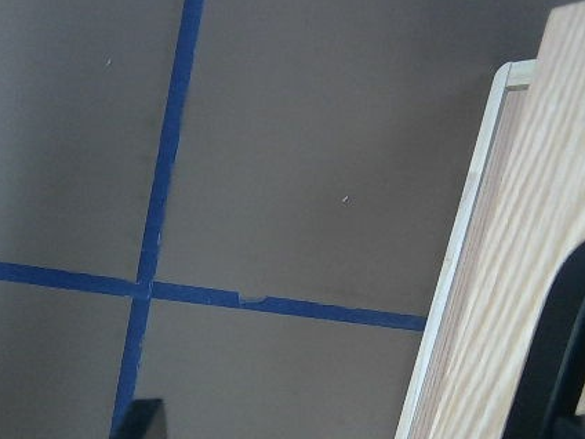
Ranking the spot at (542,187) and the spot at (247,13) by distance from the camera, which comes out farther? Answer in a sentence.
In this photo, of the spot at (542,187) and the spot at (247,13), the more distant one is the spot at (247,13).
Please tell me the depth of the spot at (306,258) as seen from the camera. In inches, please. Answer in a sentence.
From the lens, the spot at (306,258) is about 15.0 in away.
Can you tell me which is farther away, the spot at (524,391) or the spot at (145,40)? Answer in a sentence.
Between the spot at (524,391) and the spot at (145,40), the one lying at greater depth is the spot at (145,40).
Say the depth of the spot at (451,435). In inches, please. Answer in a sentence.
Judging by eye, the spot at (451,435) is 10.4 in from the camera.
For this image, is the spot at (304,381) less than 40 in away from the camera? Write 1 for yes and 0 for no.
1
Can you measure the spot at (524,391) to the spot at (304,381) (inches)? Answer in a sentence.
The actual distance between the spot at (524,391) and the spot at (304,381) is close to 10.5 in.
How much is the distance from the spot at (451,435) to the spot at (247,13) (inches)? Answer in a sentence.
The real-world distance between the spot at (451,435) and the spot at (247,13) is approximately 9.3 in.
